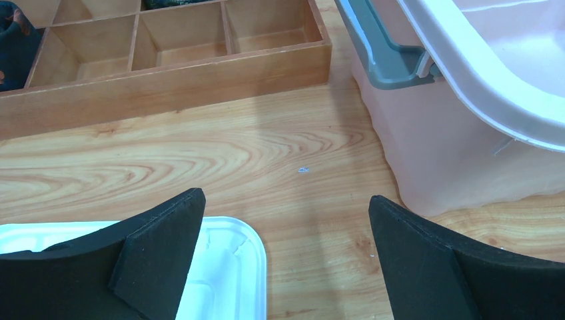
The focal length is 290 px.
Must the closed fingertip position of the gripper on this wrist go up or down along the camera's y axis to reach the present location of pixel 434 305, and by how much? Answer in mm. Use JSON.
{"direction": "down", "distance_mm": 23}

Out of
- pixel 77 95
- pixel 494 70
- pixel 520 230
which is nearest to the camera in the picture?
pixel 494 70

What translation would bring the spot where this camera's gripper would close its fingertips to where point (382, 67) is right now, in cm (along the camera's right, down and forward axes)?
(4.4, -6.2, -1.9)

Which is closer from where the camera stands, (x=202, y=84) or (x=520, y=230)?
(x=520, y=230)

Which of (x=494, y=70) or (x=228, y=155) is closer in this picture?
(x=494, y=70)

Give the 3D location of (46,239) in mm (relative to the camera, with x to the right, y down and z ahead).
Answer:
(-180, 57, 212)

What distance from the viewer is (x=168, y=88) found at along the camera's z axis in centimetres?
25.4

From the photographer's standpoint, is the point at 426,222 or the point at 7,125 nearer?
the point at 426,222

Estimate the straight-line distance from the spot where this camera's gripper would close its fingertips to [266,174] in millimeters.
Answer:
92

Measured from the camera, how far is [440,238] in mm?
89

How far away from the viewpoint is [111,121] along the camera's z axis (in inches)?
10.80

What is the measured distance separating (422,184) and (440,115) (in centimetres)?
5.5

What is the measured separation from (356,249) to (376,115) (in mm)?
110

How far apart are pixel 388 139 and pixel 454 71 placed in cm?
12.7

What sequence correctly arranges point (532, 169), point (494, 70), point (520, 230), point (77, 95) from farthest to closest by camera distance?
1. point (77, 95)
2. point (520, 230)
3. point (532, 169)
4. point (494, 70)

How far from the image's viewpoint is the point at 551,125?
80 mm

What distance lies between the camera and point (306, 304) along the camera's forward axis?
0.189 meters

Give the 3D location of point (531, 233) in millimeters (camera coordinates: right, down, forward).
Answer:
(176, 50, 205)

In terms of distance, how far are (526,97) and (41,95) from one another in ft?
1.032

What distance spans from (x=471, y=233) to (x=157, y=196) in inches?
9.54

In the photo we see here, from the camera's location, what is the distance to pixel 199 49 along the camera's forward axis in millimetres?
316

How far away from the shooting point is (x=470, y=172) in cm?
15.1

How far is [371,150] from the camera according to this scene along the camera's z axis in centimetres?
24.7

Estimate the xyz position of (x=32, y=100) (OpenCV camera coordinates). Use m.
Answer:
(-0.213, -0.052, 0.237)

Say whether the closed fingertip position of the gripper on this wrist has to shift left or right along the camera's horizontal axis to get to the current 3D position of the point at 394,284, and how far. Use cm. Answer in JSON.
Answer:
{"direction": "right", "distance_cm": 4.4}

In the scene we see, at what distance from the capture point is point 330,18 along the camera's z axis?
0.340 metres

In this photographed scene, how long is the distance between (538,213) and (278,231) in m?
0.195
